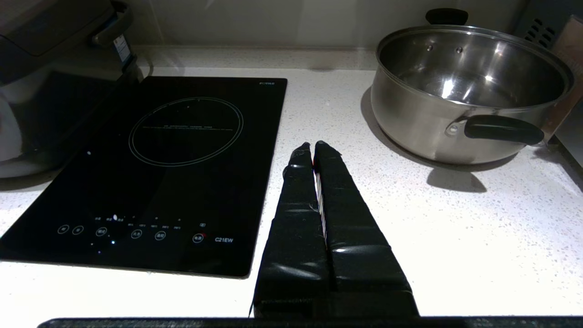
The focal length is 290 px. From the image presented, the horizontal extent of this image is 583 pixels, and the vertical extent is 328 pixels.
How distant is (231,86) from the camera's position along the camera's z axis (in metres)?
0.613

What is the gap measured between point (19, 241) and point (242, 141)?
316mm

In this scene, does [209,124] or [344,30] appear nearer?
[209,124]

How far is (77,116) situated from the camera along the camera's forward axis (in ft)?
1.480

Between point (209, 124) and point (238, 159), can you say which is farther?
point (209, 124)

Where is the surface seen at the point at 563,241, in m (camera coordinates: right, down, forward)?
(0.334, 0.091, 0.357)

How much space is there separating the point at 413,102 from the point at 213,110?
0.351 metres

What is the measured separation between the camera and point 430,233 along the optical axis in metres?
0.364

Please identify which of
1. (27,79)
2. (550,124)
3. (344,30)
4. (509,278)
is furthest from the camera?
(344,30)

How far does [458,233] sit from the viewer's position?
36.5cm

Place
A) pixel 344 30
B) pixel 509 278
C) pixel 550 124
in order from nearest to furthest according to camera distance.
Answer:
1. pixel 509 278
2. pixel 550 124
3. pixel 344 30

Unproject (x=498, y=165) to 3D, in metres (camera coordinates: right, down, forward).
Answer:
(0.320, -0.002, 0.448)

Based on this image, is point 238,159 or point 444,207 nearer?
point 444,207

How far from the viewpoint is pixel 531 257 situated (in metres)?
0.342

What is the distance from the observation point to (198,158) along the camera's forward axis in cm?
46.2

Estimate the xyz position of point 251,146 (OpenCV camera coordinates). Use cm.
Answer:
(-6.6, -3.4, 47.9)

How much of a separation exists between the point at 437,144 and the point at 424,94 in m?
0.079

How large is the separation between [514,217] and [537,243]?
3.9cm

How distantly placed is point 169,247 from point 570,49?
0.640m

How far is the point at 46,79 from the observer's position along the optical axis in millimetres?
393

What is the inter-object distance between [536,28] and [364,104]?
0.322m

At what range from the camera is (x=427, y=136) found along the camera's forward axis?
1.347 ft

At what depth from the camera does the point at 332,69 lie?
655 mm
